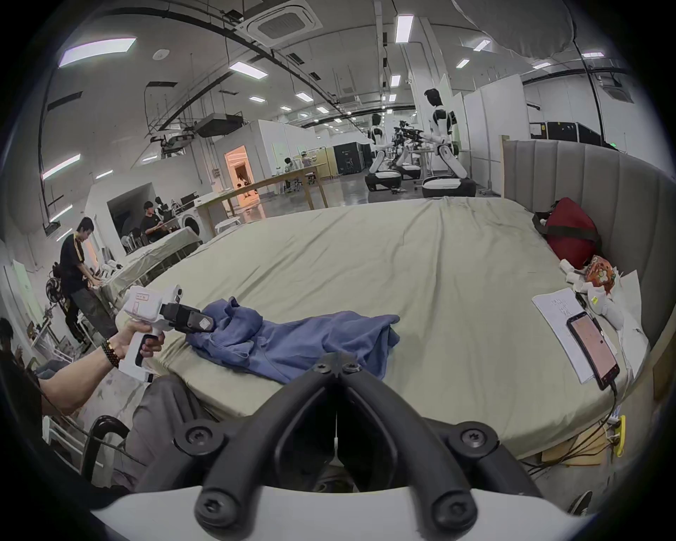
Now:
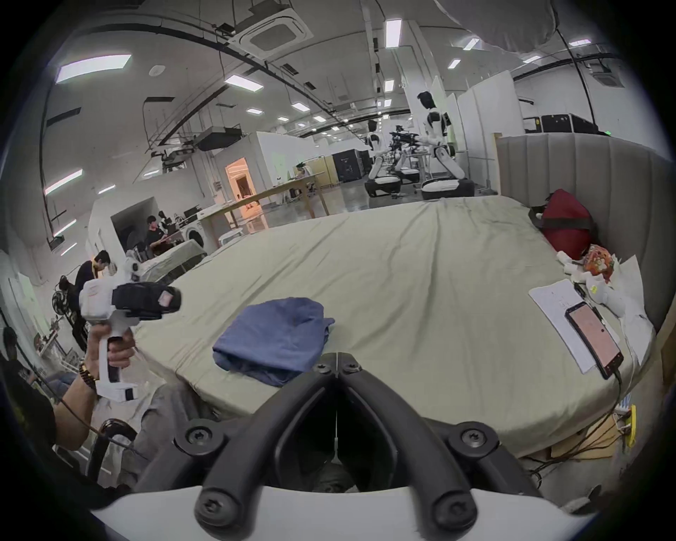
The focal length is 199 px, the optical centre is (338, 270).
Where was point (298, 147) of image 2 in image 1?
[299, 137]
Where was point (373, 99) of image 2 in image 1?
[378, 93]
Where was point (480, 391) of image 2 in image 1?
[483, 398]
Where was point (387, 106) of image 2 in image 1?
[391, 101]
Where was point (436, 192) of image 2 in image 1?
[436, 190]
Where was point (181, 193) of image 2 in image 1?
[179, 179]
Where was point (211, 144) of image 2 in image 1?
[211, 131]
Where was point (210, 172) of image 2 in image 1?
[209, 159]
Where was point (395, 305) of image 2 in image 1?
[398, 305]
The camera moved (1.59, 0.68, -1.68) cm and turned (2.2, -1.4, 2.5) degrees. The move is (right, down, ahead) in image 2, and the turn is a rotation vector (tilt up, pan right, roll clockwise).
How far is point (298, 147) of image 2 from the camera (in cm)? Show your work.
Match in image 1: (299, 137)
Lens distortion: too large to triangulate
Estimated depth: about 785.7 cm
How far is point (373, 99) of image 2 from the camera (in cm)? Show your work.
Match in image 1: (378, 93)
Lens distortion: too large to triangulate
Estimated depth: about 627.6 cm
